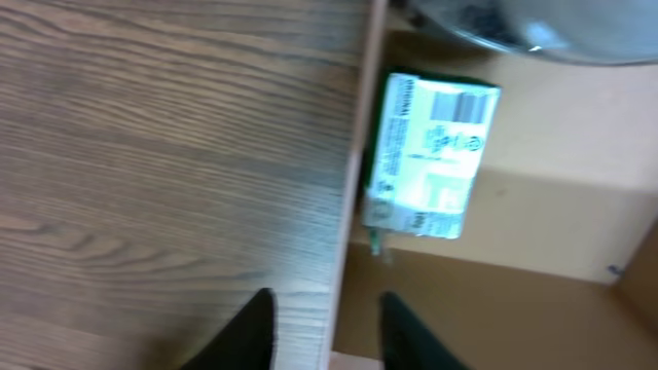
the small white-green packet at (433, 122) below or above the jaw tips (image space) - above
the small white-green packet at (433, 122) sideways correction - 4.9cm to the right
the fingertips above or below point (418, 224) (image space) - below
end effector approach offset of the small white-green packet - 8.4cm
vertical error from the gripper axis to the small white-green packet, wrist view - 3.0cm up
